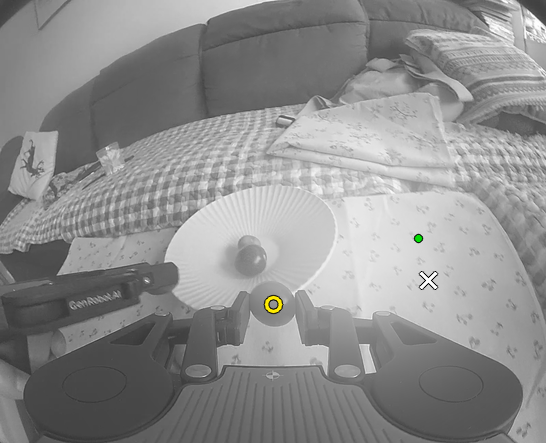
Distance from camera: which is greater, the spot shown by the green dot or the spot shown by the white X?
The spot shown by the green dot
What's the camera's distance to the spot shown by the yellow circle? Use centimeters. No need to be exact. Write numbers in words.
Thirteen centimetres
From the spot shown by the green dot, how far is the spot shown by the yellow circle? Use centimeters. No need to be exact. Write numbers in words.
Twenty-four centimetres
